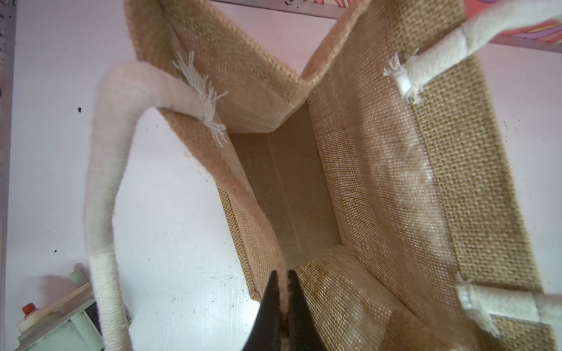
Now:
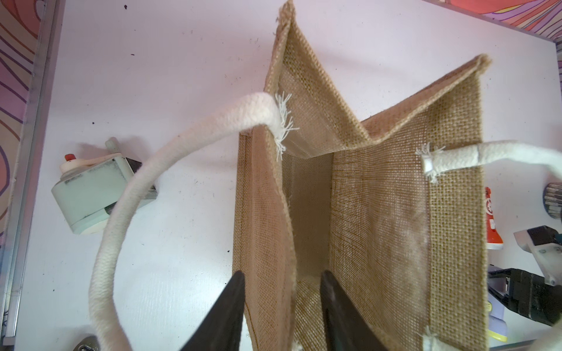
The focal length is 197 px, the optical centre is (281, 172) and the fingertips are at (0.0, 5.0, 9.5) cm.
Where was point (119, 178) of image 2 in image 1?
[80, 342]
